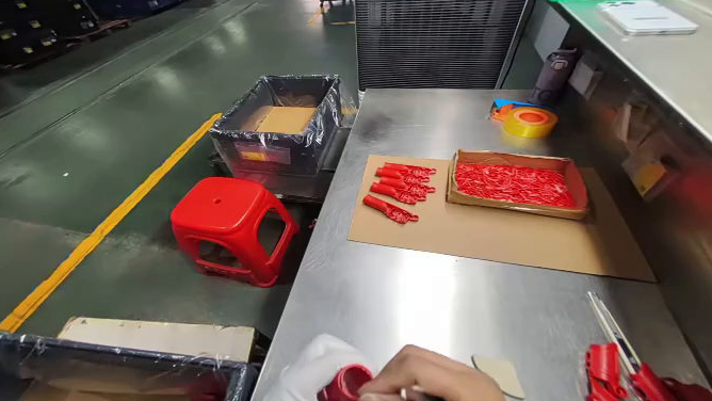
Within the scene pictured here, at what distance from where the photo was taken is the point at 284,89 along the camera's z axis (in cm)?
137.8

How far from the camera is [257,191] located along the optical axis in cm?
120.6

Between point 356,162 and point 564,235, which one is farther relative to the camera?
point 356,162

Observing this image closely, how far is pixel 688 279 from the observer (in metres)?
0.597

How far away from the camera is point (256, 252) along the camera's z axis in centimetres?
126.4

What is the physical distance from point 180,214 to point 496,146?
1080mm

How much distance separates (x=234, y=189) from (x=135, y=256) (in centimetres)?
87.2

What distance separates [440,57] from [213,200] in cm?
116.6

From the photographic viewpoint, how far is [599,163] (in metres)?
0.821

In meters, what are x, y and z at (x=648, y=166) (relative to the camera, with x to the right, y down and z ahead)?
(0.493, -0.087, 0.653)

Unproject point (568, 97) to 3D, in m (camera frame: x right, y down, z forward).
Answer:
(0.560, -0.369, 0.935)

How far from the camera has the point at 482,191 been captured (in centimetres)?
77.6

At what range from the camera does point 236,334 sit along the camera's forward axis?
0.855m

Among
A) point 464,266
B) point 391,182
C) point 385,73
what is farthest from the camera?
point 385,73

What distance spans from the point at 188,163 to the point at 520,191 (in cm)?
180.3

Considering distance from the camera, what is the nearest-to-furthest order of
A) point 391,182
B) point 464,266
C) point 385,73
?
point 464,266 < point 391,182 < point 385,73

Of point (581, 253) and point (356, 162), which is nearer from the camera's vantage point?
point (581, 253)

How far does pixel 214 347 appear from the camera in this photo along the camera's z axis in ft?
2.706

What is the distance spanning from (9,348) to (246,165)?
858 mm

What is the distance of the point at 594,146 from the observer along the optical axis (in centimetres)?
84.0

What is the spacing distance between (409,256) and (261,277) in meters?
0.910

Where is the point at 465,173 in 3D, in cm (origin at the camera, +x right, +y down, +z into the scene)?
(24.5, -9.0, 81.4)
